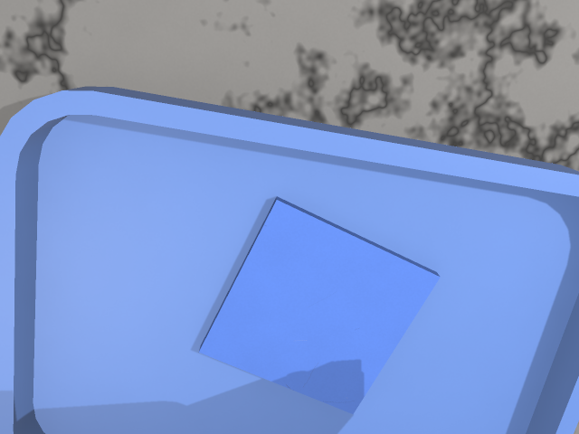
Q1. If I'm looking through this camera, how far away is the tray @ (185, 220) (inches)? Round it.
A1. Approx. 7 in

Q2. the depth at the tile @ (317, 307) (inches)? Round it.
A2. Approx. 7 in

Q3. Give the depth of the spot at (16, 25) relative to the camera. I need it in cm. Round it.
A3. Approx. 16 cm

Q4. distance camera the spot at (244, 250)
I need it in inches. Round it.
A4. Approx. 7 in

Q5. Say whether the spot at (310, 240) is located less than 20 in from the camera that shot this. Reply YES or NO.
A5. YES

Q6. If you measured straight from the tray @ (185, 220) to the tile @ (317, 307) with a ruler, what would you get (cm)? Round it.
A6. Approx. 6 cm

